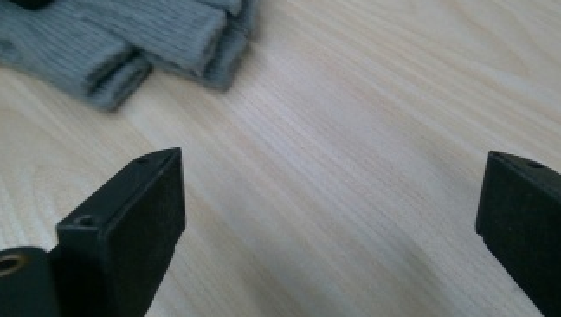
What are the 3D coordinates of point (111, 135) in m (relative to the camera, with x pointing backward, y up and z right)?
(-0.153, 0.009, -0.068)

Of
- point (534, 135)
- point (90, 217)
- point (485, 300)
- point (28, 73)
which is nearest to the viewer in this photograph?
point (90, 217)

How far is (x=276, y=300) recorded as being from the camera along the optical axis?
122 mm

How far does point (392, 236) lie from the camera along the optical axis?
127 mm

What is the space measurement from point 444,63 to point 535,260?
103mm

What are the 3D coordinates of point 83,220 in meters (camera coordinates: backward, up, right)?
(-0.067, -0.011, -0.034)

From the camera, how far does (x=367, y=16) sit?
0.561 feet

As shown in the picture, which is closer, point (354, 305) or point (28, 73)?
point (354, 305)

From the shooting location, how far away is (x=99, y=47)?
0.153 metres

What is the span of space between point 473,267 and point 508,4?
126 millimetres

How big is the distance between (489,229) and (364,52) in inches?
3.75

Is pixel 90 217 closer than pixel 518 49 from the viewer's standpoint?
Yes

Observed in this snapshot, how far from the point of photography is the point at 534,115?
0.469 feet

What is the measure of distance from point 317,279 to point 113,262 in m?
0.074

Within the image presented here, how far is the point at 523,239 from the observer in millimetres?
80

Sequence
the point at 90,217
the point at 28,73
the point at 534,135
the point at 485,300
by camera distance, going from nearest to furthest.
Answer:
the point at 90,217
the point at 485,300
the point at 534,135
the point at 28,73

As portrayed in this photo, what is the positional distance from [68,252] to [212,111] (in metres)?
0.096

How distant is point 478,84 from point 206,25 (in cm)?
11.4

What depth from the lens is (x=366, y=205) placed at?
0.133 metres

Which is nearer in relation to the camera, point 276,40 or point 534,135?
point 534,135

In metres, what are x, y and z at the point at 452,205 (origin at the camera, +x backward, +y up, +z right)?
(-0.130, -0.016, 0.060)

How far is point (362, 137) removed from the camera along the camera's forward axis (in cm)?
14.4

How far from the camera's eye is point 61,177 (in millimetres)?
146
